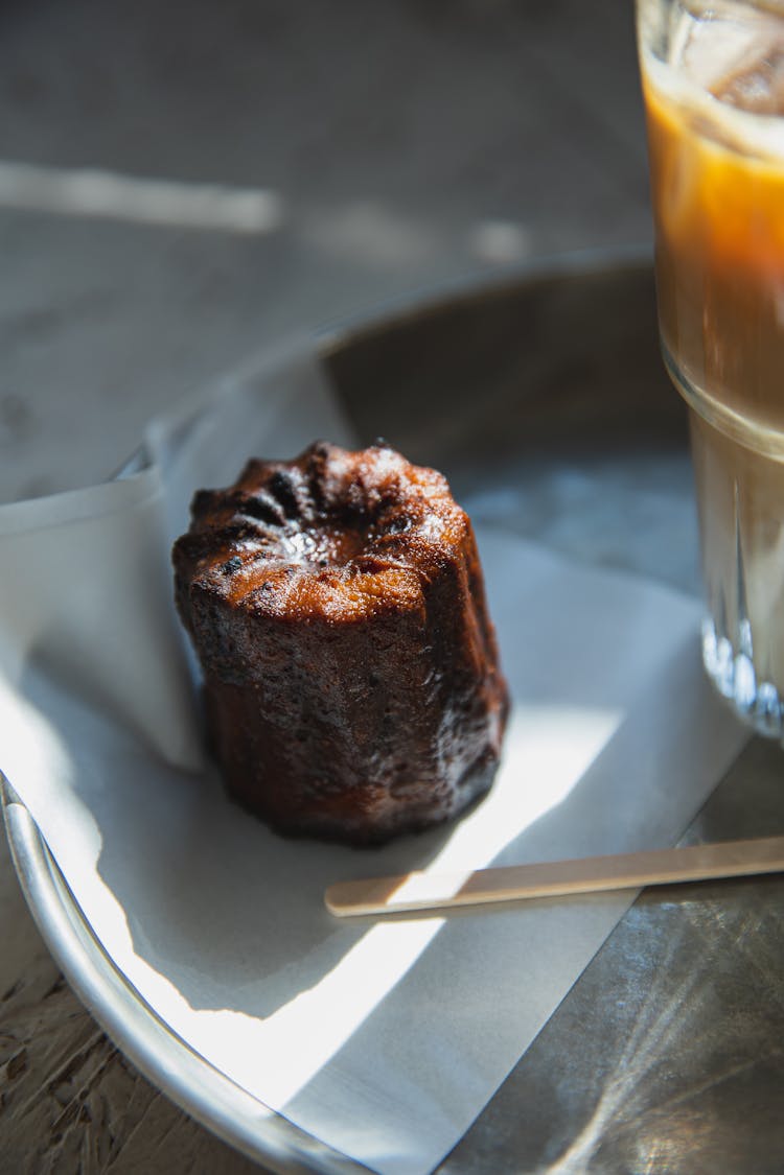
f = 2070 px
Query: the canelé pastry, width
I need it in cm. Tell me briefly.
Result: Around 4.7 cm across.
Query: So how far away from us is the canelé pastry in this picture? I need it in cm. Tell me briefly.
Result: Close to 32.1 cm.
